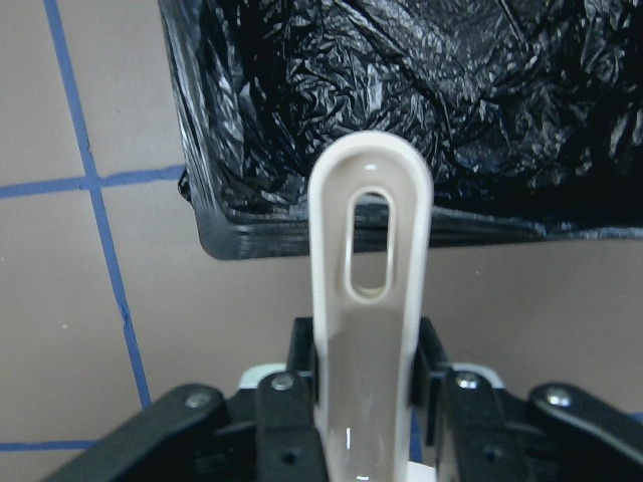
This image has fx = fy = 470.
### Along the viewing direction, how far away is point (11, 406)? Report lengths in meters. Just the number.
0.416

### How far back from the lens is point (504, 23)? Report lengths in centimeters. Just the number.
28.6

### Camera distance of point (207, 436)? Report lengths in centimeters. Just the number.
10.0

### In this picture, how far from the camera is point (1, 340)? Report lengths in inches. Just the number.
15.7

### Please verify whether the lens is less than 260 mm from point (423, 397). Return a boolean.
True

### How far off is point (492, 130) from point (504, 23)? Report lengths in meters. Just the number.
0.063

